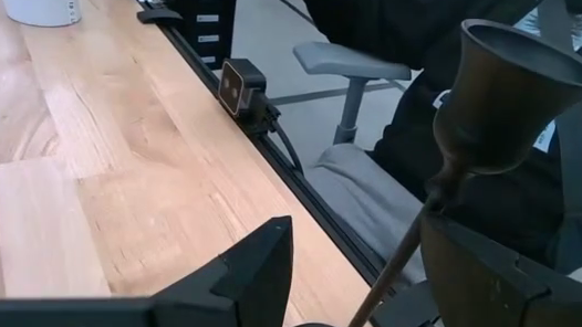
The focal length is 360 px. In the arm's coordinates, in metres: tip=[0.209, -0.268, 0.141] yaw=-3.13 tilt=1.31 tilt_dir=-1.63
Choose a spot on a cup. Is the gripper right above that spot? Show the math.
Cup: pixel (519, 76)
Spot straight below the gripper: below the image
Gap right in the image ≈ 0.020 m
Gap up in the image ≈ 0.000 m
Image right, in the arm's axes = (cos(yaw), sin(yaw)) = (cos(-3.13), sin(-3.13)) = (-1.000, -0.012)
Image up, in the arm's axes = (-sin(yaw), cos(yaw)) = (0.012, -1.000)
Move = gap right × image right + gap up × image up = 0.020 × (-1.000, -0.012) + 0.000 × (0.012, -1.000) = (-0.020, 0.000) m
Target = tip + move = (0.209, -0.268) + (-0.020, 0.000) = (0.189, -0.268) m
Length of the move = √((-0.020)² + 0.000²) = 0.02000 m
Lined up (within 0.02 m)? 0.02000 ≥ 0.02, so no
